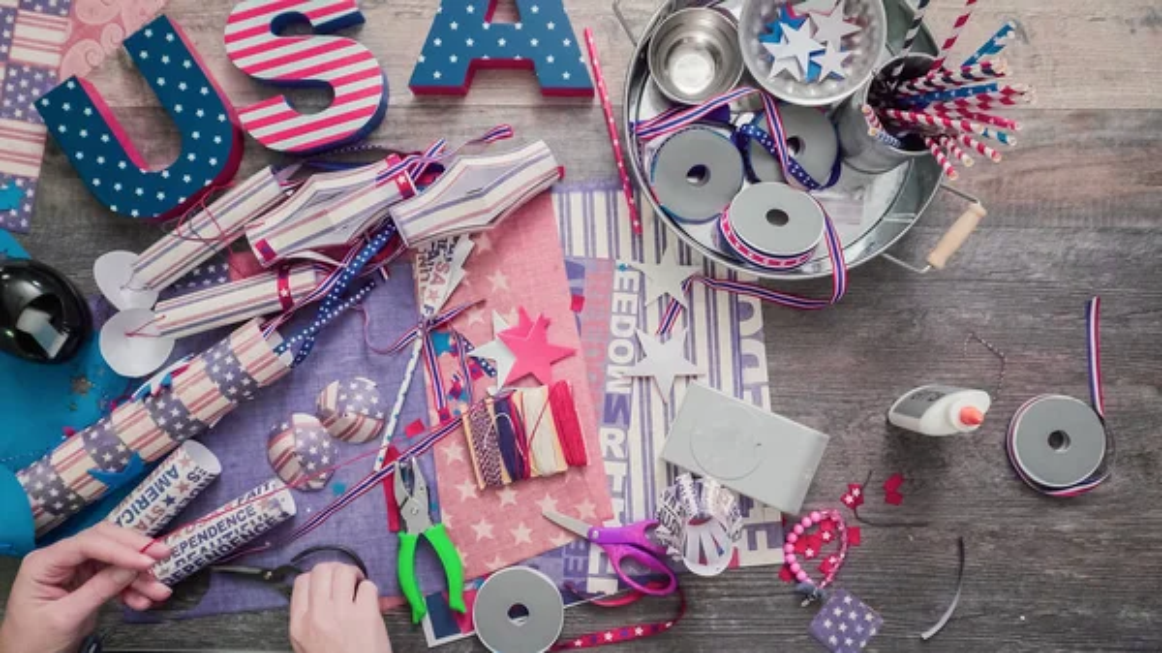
### depth of the red and white striped straw at (612,130)
Approximately 1097 mm

### Looking at the spool of ribbon at (1066,433), how wide is it?
Approximately 91 mm

### How about the patriotic wrapped cracker at (152,425), does it exceed 100 mm across?
No

